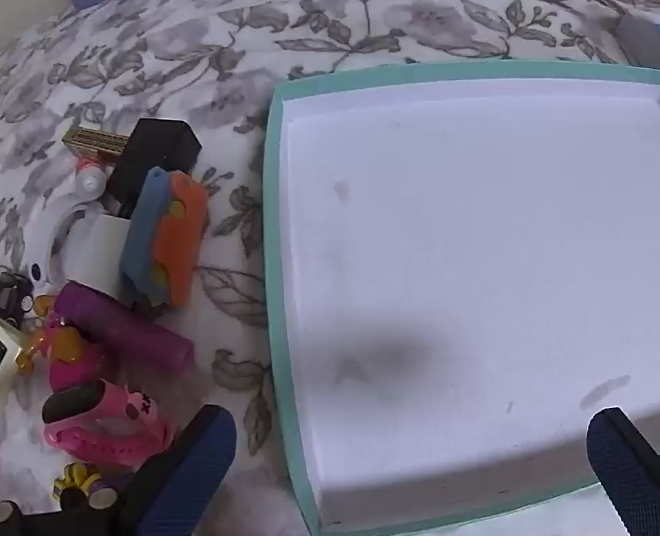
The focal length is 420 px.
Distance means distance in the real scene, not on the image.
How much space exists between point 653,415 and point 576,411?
0.05 meters

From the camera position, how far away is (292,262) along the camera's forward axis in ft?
0.70

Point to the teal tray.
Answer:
(290,351)

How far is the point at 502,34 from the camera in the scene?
277mm

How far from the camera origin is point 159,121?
0.24 meters

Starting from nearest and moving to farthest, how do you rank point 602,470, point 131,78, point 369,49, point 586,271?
point 602,470
point 586,271
point 369,49
point 131,78

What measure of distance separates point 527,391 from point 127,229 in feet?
0.72

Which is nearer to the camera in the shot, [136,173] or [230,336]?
[230,336]

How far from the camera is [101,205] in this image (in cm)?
24.2

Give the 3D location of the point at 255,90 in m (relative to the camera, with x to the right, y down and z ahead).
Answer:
(-0.056, -0.123, 0.276)

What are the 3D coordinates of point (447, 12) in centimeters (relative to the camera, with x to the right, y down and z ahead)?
(8.7, -21.3, 29.4)

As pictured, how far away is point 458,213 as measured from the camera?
213 mm

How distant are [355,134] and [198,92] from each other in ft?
0.43

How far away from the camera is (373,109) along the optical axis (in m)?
0.25

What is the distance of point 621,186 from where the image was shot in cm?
20.7

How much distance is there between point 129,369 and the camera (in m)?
0.21

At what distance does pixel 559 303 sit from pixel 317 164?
0.497 ft

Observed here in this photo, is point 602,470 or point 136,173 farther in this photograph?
point 136,173
